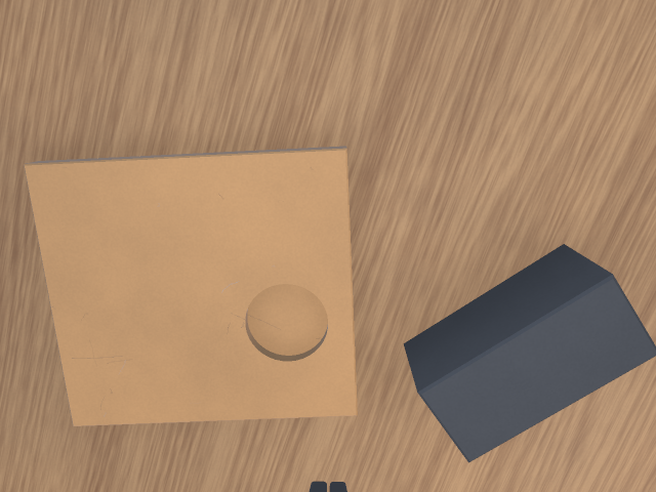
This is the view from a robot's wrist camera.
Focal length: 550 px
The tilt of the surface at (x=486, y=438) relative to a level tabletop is 0°.
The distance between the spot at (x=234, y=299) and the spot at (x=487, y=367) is 3.3 inches.
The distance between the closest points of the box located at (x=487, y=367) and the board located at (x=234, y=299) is 0.7 inches.
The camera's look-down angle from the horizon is 75°.
